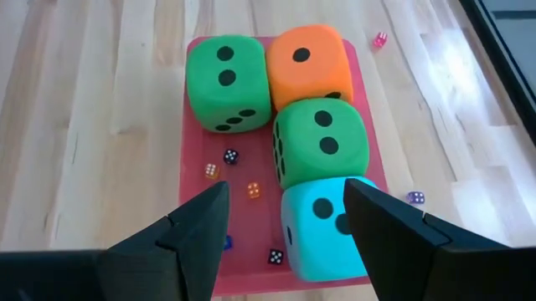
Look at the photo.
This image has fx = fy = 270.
If the gripper moves 40 mm in the direction it points, is it still short of the teal die located at column 322, row 226, or not? Answer in JSON.
Answer: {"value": true}
The teal die located at column 322, row 226 is to the right of the end effector, true? Answer in JSON.
Answer: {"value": true}
Hand frame: the teal die located at column 322, row 226's up/down offset from the tool axis? I need it in mm. Answer in JSON. Use signs: + is down.
Answer: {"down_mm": 76}
